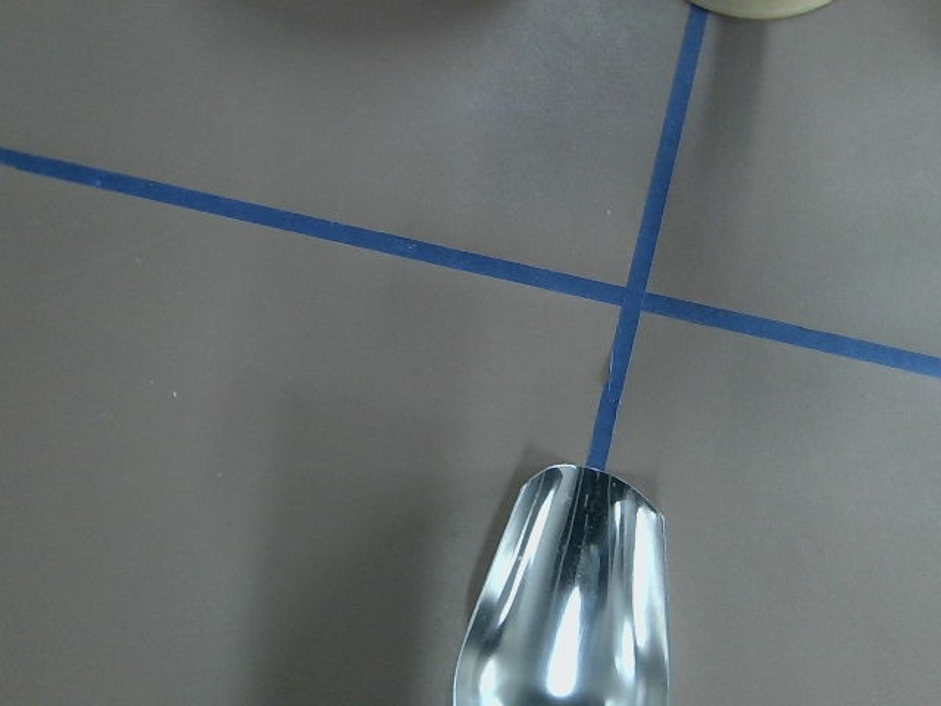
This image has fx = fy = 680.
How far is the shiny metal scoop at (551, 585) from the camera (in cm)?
32.7
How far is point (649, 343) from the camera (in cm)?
34.7
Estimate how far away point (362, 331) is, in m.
0.351
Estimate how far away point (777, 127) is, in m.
0.352
